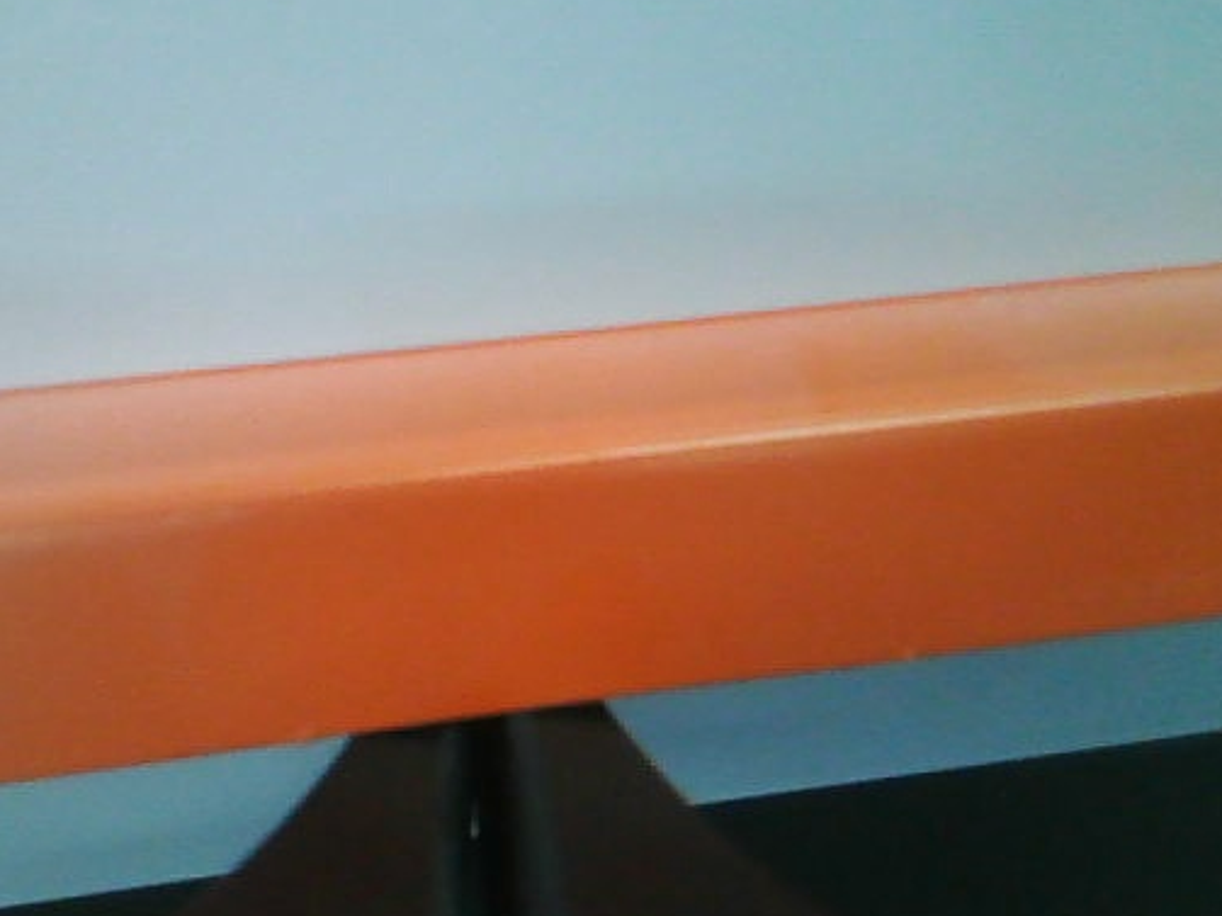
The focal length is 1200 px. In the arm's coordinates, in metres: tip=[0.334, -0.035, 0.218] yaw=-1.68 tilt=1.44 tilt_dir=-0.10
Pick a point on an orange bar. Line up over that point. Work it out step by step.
Orange bar: pixel (501, 574)
Spot straight below the gripper: (476, 672)
Offset right in the picture ~ 0.002 m
Offset up in the picture ~ -0.022 m (measured parallel to the ground, though from here the point appears above the landing spot)
Picture right, in the arm's axes = (cos(yaw), sin(yaw)) = (cos(-1.68), sin(-1.68)) = (-0.109, -0.994)
Picture up, in the arm's axes = (-sin(yaw), cos(yaw)) = (0.994, -0.109)
Move = offset right * picture right + offset up * picture up = 0.002 * (-0.109, -0.994) + (-0.022) * (0.994, -0.109) = (-0.022, 0.000) m
Target = tip + move = (0.334, -0.035) + (-0.022, 0.000) = (0.312, -0.035) m
Length of the move = sqrt((-0.022)**2 + 0.000**2) = 0.022 m
Already lined up (within 0.02 m)? 0.022 >= 0.02, so no
